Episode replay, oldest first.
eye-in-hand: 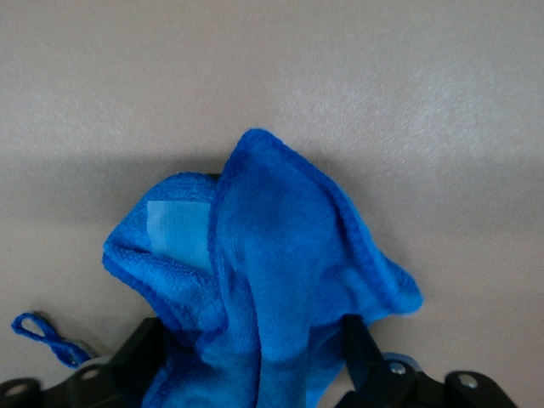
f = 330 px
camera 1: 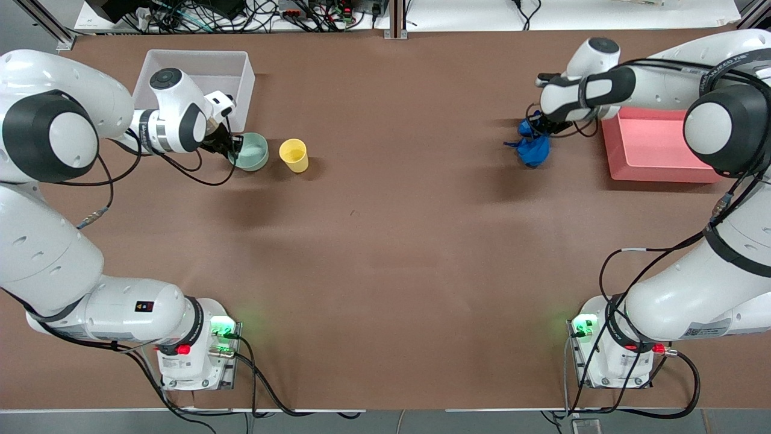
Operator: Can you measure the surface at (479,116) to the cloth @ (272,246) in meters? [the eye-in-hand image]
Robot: 0.094 m
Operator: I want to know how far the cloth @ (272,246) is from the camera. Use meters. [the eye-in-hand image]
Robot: 0.112 m
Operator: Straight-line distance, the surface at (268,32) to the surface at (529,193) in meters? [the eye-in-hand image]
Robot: 0.120 m
